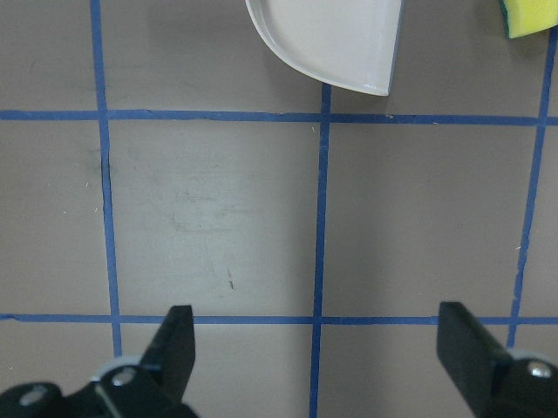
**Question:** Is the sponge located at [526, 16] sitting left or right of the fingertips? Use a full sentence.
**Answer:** To bring the tool in line with the sponge located at [526, 16], nudge it right.

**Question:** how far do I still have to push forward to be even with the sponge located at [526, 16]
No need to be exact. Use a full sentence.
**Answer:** Along the gripper's pointing direction, the sponge located at [526, 16] lies ahead of the fingertips by 11 in.

